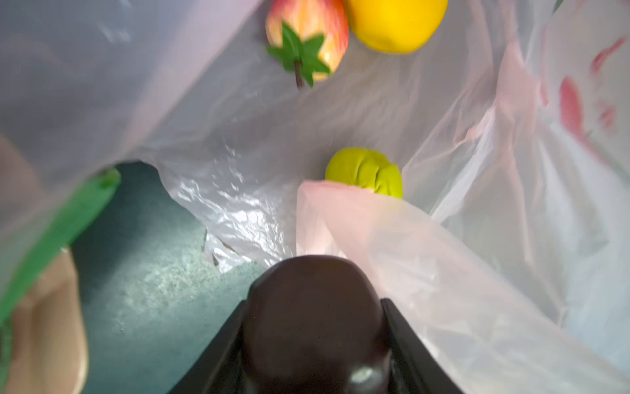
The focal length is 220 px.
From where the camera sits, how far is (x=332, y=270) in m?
0.080

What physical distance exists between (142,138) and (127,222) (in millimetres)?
56

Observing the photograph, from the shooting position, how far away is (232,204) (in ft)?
0.586

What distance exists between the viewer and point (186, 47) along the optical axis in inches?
5.73

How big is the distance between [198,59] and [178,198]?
0.092 metres

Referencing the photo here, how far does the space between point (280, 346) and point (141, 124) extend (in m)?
0.155

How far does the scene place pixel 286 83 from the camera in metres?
0.176

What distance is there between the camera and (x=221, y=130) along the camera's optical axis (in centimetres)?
16.4

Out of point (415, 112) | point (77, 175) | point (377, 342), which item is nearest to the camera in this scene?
point (377, 342)

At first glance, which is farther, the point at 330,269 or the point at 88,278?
the point at 88,278

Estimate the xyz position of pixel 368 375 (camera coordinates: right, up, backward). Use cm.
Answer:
(1.6, -4.9, -6.4)

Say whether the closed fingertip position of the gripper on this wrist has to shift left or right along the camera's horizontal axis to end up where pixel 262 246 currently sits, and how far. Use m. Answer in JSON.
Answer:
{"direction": "left", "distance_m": 0.045}

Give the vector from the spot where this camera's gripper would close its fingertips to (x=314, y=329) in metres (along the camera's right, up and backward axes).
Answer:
(0.000, 0.011, 0.027)

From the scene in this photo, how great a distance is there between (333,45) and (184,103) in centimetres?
10.9

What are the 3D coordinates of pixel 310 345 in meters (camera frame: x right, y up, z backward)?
(-0.001, -0.043, -0.066)

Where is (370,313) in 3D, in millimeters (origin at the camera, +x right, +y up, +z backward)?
(19, -37, -73)

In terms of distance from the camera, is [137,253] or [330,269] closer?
[330,269]

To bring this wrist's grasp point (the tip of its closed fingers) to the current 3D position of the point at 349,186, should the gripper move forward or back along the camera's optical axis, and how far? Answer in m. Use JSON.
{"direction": "forward", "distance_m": 0.083}

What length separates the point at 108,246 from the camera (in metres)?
0.152

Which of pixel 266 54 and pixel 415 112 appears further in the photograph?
pixel 415 112

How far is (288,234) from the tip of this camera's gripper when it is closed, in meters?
0.112

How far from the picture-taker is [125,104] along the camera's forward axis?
139mm

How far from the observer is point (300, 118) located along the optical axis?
18.7 cm

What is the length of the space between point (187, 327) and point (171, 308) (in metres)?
0.023

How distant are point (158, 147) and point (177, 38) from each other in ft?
0.222

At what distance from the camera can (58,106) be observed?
12.6 cm

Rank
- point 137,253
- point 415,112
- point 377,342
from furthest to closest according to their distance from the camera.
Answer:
point 415,112
point 137,253
point 377,342
